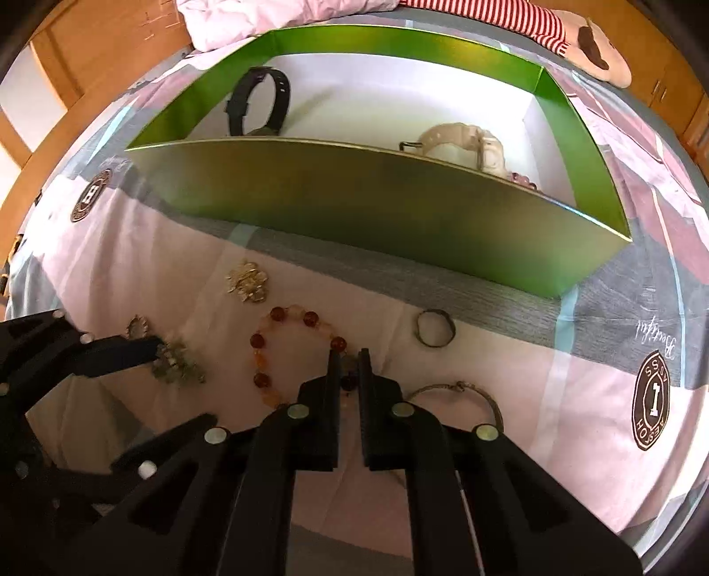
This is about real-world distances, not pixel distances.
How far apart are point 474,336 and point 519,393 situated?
0.042m

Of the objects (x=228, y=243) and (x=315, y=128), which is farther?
(x=315, y=128)

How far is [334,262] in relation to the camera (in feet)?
0.494

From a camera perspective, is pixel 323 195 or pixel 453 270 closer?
pixel 323 195

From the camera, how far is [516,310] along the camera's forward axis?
0.440 feet

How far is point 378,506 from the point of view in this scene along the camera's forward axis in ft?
0.334

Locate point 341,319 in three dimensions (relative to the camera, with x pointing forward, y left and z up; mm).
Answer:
(139, 4, -15)

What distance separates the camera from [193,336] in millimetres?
139

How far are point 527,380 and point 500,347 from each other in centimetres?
2.6

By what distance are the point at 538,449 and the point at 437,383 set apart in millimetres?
76

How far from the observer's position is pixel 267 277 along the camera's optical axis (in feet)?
0.491

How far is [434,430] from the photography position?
0.069 metres

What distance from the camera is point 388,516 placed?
0.324 feet

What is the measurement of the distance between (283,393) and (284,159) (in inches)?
4.24

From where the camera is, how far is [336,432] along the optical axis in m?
0.073

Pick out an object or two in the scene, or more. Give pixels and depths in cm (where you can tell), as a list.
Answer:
- black watch [259,104]: 22.1 cm
- green box [355,195]: 11.2 cm
- thin metal bangle [461,397]
- amber bead bracelet [284,350]
- gold flower brooch [248,282]: 14.6 cm
- dark ring [437,332]

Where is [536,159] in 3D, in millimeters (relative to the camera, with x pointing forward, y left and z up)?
(175, -160, 111)

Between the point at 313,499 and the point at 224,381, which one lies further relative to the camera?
the point at 224,381
